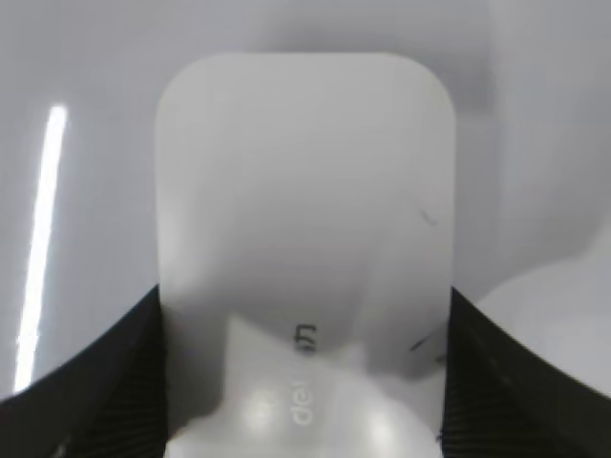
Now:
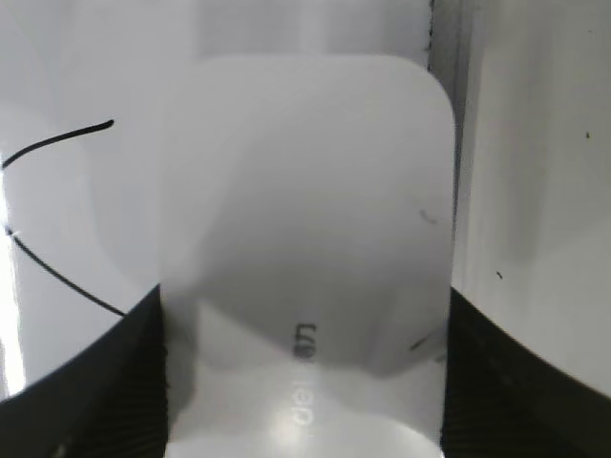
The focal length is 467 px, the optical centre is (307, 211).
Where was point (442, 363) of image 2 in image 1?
moved
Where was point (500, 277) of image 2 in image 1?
out of view
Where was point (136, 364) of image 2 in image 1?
on the gripper
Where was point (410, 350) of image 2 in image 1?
moved
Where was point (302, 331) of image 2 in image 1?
moved
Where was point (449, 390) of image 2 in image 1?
on the gripper
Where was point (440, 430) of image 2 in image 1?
moved
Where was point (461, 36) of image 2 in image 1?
out of view
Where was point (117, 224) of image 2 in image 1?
out of view
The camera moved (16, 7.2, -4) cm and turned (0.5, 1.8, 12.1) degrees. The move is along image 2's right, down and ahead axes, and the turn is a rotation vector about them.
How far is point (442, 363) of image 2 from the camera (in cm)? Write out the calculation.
Same point in image 1: it moved, so can't triangulate
Depth by eye ≈ 9.8 cm
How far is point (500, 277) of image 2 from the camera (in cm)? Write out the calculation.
Same point in image 1: out of view, so can't triangulate
Depth by eye ≈ 20.4 cm
